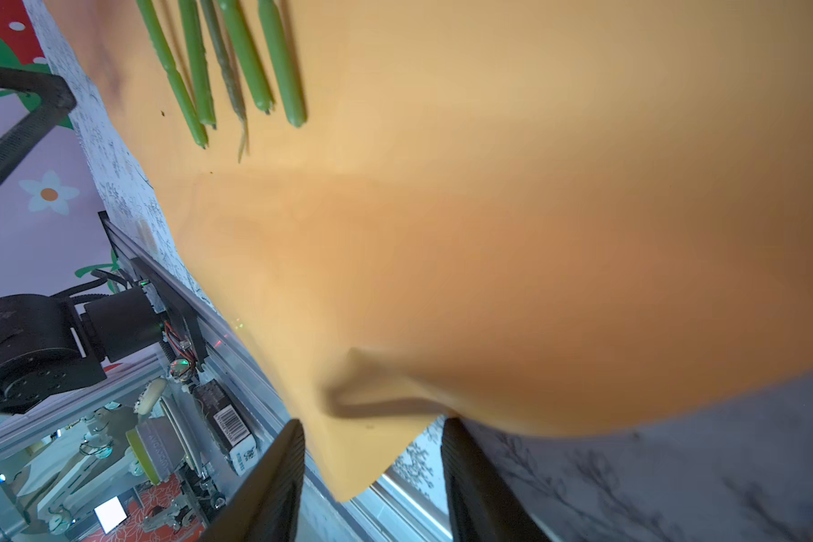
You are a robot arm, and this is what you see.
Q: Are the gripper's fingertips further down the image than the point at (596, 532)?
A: No
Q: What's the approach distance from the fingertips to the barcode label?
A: ~4.1 inches
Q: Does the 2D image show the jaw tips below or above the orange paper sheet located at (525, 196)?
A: Below
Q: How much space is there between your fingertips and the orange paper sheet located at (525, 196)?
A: ~3.1 inches
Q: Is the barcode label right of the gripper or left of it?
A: Left
